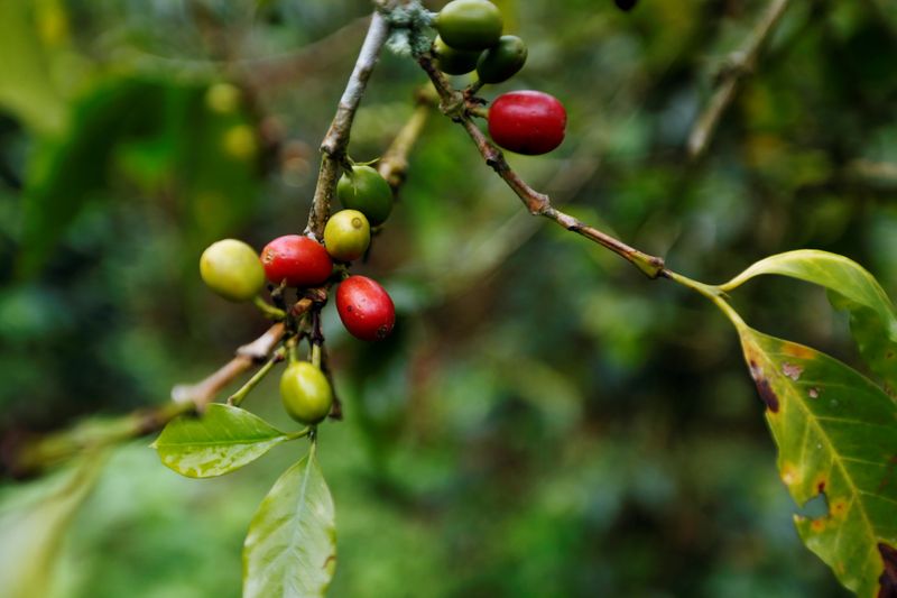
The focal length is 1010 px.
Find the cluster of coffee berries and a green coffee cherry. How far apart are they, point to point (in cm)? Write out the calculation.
Cluster of coffee berries: at (314, 273), depth ≈ 20.7 cm
Green coffee cherry: at (232, 269), depth ≈ 20.2 cm
Offset across the image ≈ 1.6 cm
Depth offset = 20.7 - 20.2 = 0.5 cm
Distance = √(offset across the image² + depth offset²) = √(1.6² + 0.5²) = 1.7 cm
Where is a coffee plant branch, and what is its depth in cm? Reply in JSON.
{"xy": [518, 184], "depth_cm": 20.3}
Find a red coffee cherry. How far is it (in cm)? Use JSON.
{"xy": [527, 122], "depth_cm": 21.5}
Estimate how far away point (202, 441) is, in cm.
20.9
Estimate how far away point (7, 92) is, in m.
0.305
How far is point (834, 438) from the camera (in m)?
0.213
